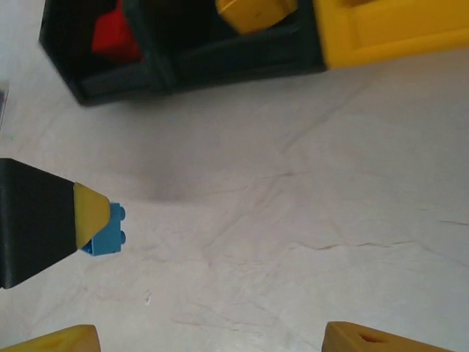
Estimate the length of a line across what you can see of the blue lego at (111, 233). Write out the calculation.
Actual size ≈ 3.6 cm
Endpoints: (98, 255), (125, 211)
Size in pixels = √((125 − 98)² + (255 − 211)²) = 52 px
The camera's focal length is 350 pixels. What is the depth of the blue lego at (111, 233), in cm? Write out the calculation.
Distance from the camera = focal length × actual size ÷ size in pixels = 350 × 3.6 ÷ 52 = 24.2 cm
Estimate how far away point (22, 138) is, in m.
0.472
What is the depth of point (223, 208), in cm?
26.1
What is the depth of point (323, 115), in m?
0.222
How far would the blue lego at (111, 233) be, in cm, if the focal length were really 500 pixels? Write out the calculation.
Distance from the camera = focal length × actual size ÷ size in pixels = 500 × 3.6 ÷ 52 = 34.6 cm
